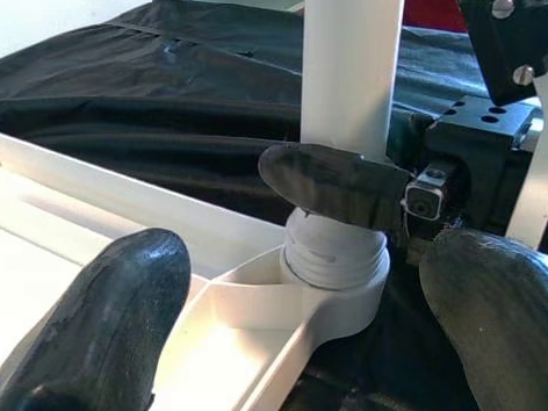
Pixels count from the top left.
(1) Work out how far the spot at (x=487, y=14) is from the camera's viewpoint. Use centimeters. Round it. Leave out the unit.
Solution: 14
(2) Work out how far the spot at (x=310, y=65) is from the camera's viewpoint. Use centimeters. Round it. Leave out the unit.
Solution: 18
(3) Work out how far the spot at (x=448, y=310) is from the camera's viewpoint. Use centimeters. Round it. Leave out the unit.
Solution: 9
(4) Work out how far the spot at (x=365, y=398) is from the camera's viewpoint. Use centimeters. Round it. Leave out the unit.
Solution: 20
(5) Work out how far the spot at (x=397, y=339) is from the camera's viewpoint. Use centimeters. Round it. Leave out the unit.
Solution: 22
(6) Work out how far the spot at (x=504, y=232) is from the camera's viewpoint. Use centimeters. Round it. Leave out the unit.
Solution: 16
